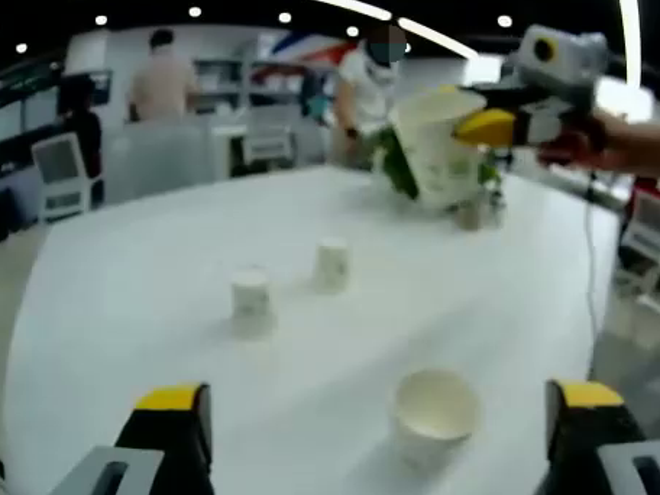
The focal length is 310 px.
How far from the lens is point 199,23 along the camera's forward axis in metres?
3.691

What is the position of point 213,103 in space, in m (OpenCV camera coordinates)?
(-1.962, -2.320, 4.394)

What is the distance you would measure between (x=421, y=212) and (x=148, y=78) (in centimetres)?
221.8

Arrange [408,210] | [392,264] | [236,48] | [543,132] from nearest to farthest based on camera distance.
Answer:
[543,132] → [392,264] → [408,210] → [236,48]

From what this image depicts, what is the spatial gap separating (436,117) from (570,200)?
1.747 meters

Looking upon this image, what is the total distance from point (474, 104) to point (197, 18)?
549.1 cm

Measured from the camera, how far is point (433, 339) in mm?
411

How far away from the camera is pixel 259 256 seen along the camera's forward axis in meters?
0.607

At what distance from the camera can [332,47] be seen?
5115 millimetres

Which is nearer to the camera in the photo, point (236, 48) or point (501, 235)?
point (501, 235)

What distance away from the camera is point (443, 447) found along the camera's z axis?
182 millimetres

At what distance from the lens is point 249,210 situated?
833 millimetres

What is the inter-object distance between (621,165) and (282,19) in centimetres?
589.7

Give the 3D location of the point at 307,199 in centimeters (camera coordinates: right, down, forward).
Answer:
(-7.0, -14.9, 94.4)

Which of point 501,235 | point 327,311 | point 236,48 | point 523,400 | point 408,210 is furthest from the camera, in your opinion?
point 236,48

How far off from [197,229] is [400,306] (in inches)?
20.27

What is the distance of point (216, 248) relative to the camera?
0.630 meters

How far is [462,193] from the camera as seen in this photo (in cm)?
23.7

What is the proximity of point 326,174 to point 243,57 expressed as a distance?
14.759 ft

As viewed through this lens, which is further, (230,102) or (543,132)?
(230,102)

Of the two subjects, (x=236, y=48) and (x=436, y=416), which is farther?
(x=236, y=48)

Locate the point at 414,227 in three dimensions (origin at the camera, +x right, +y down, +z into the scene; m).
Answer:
(0.219, -0.051, 0.780)

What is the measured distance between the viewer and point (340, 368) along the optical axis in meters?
0.363
